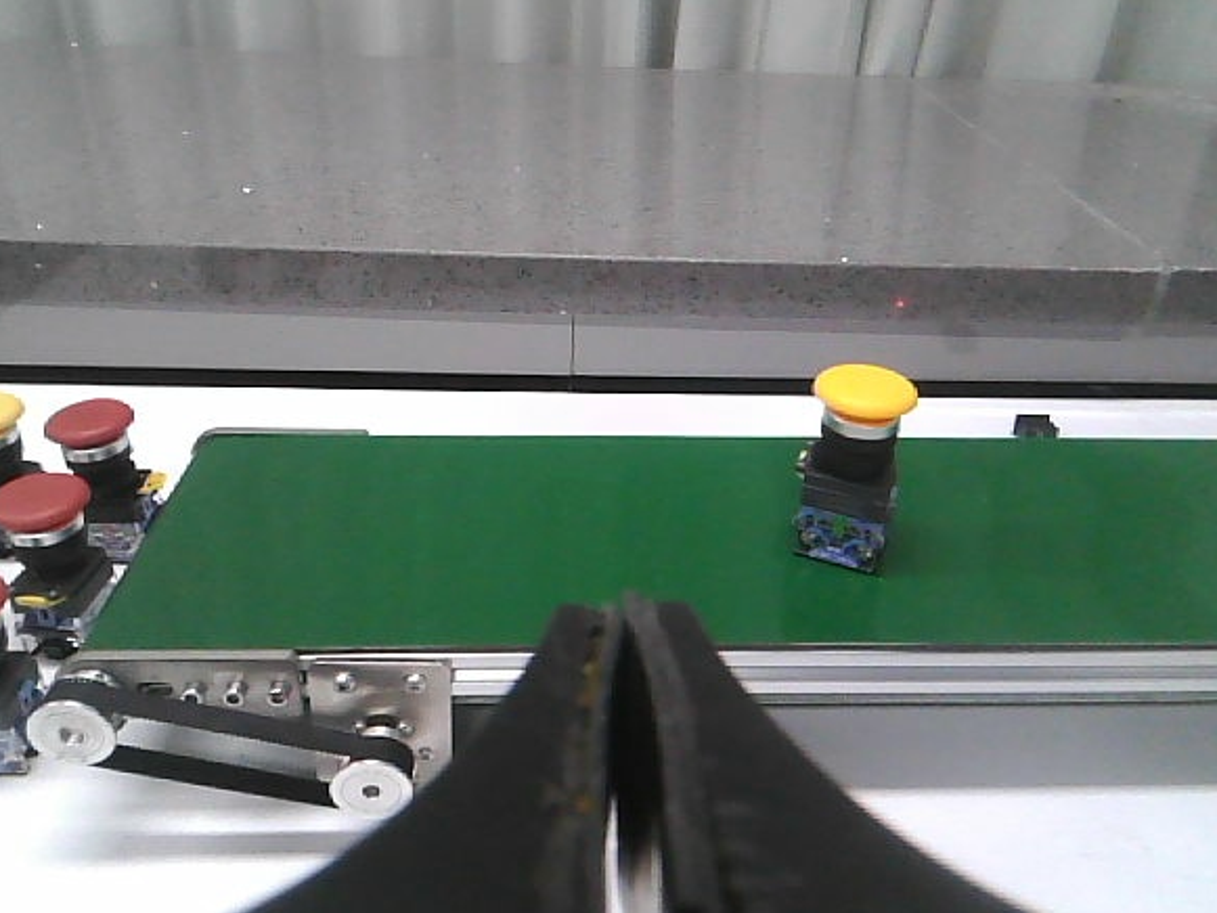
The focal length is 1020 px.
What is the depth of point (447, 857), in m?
0.067
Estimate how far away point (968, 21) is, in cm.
119.0
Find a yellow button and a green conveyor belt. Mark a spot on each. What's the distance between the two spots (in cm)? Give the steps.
Yellow button: at (861, 392), depth ≈ 38.9 cm
Green conveyor belt: at (290, 539), depth ≈ 41.1 cm
Gap across the image ≈ 23.0 cm
Depth gap = 41.1 − 38.9 = 2.2 cm
Distance = √(gap across the image² + depth gap²) = √(23.0² + 2.2²) = 23.1 cm
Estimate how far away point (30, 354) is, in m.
0.659
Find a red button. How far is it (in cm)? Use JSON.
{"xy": [89, 424], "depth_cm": 47.4}
